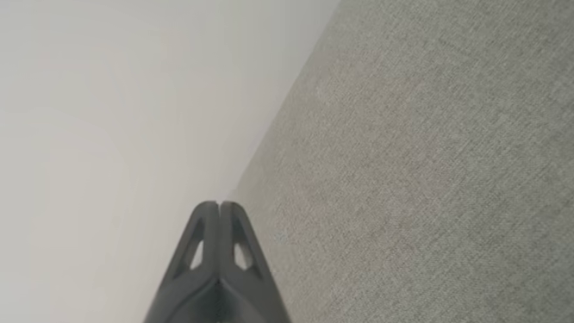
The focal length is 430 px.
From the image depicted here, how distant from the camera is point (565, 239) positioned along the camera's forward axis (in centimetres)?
15.8

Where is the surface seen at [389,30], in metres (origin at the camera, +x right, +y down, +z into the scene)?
(0.065, -0.084, 0.285)

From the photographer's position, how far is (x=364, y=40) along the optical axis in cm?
31.5

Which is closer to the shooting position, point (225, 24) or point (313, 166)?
point (313, 166)

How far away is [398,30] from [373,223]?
0.122 m

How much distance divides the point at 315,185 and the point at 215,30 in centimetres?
31.1

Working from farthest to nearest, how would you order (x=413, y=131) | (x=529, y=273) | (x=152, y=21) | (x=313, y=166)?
1. (x=152, y=21)
2. (x=313, y=166)
3. (x=413, y=131)
4. (x=529, y=273)

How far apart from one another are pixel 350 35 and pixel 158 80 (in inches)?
11.32

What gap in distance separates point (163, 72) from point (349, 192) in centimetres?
35.2

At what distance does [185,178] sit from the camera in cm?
62.1

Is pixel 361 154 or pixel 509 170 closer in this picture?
pixel 509 170

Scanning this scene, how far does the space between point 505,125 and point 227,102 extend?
1.448ft

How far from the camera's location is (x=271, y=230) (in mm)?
341

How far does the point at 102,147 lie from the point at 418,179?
0.454 meters

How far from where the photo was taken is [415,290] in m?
0.204

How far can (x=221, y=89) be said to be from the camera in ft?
1.878

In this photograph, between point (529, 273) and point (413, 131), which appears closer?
point (529, 273)

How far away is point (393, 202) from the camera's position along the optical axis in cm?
23.1

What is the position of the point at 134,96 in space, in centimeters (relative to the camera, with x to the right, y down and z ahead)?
(-19.7, -8.4, 53.0)

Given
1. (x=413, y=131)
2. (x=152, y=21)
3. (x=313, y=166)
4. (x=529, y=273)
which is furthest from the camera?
(x=152, y=21)

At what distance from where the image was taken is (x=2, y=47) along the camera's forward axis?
446mm

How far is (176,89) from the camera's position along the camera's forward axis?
1.781 feet

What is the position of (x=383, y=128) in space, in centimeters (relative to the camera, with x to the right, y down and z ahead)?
(5.4, -1.9, 25.5)
